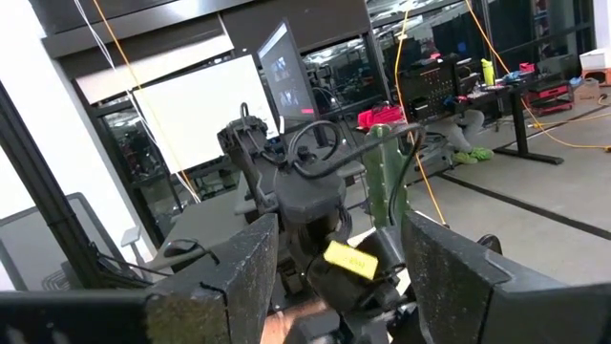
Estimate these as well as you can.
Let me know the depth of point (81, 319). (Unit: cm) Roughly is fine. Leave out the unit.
4

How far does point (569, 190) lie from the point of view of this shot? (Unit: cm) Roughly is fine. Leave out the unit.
245

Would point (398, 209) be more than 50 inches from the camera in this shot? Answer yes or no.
No

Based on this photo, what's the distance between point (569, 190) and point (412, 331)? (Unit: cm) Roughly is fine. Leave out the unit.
293

